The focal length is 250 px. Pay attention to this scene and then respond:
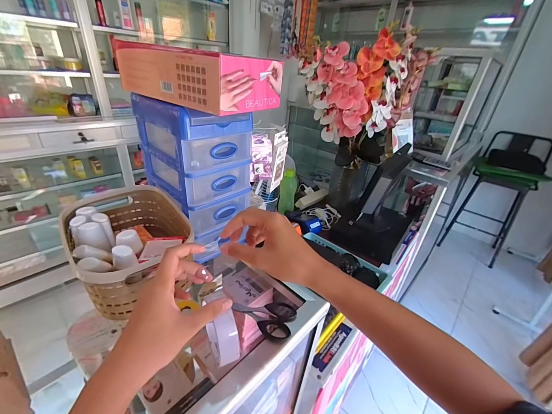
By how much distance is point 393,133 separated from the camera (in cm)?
113.0

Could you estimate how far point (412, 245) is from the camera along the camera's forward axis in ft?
3.402

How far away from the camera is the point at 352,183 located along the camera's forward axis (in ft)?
3.695

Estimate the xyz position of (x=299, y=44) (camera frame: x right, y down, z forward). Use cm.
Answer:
(21.2, -146.9, 228.7)

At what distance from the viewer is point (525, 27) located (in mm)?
1707

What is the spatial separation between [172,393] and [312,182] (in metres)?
2.630

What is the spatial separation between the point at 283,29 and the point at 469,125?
5.329 ft

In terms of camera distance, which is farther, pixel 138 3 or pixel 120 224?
pixel 138 3

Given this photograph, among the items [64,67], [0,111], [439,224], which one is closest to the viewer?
[0,111]

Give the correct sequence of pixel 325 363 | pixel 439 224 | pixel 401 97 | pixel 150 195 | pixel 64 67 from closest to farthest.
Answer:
1. pixel 150 195
2. pixel 325 363
3. pixel 401 97
4. pixel 64 67
5. pixel 439 224

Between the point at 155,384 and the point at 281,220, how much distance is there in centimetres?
41.4

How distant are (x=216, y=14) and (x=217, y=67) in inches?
74.11

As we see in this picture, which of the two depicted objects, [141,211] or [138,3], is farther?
[138,3]

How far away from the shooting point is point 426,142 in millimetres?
1262

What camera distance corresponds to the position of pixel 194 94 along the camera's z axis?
0.322 m

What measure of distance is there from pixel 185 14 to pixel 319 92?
1342mm

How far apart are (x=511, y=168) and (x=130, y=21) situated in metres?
2.858

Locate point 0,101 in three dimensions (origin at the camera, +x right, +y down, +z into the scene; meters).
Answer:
(-1.322, -0.509, 1.214)

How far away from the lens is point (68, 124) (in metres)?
1.375

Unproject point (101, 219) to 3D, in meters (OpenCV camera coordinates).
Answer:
(-0.278, 0.020, 0.402)

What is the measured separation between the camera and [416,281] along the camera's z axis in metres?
1.738

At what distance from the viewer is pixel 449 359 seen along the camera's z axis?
0.813ft

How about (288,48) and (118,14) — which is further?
(288,48)
